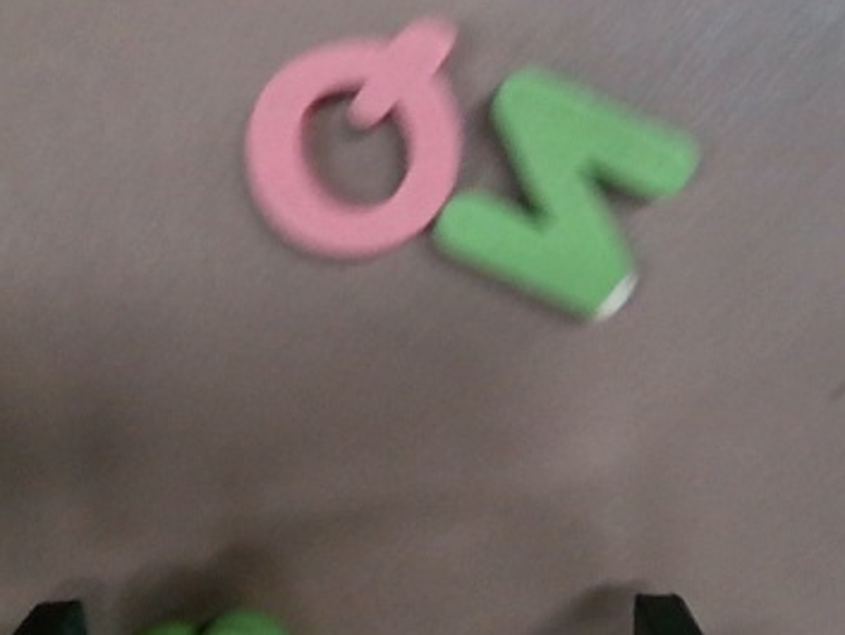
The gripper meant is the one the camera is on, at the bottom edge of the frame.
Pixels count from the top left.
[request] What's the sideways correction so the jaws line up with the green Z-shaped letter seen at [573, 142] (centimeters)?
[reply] Estimate: 3.3 cm right.
